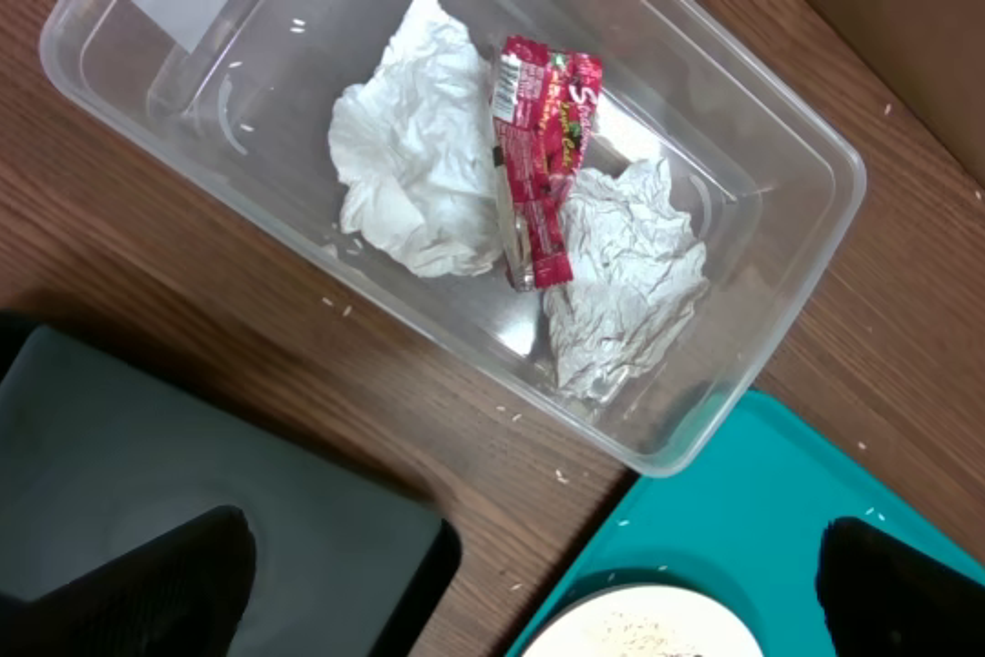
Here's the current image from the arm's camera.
(1) How should the gripper move sideways to get away from the rice-strewn small white plate at (639,621): to the left or to the right?
Solution: left
(2) Could you work out how the red wrapper at (546,93) must move to reach the rice-strewn small white plate at (639,621), in terms of the camera's left/right, up/down and forward/back?
Solution: 6.2 cm to the right, 32.2 cm down and 6.6 cm forward
